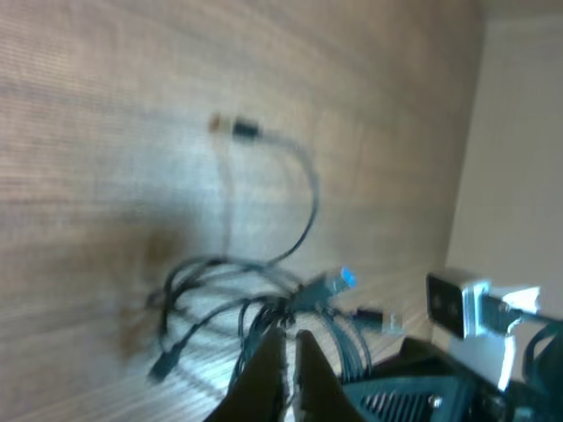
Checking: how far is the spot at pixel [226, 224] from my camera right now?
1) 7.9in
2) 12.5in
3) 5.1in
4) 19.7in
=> 2
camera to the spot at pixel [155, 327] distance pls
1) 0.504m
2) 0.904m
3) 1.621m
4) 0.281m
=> 4
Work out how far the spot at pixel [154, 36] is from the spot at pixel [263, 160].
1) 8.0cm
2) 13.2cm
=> 2
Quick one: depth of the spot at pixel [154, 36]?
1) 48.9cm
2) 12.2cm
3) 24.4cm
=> 3
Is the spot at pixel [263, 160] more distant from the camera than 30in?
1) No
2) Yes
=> 1
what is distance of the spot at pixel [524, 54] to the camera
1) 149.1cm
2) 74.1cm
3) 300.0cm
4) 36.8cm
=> 2
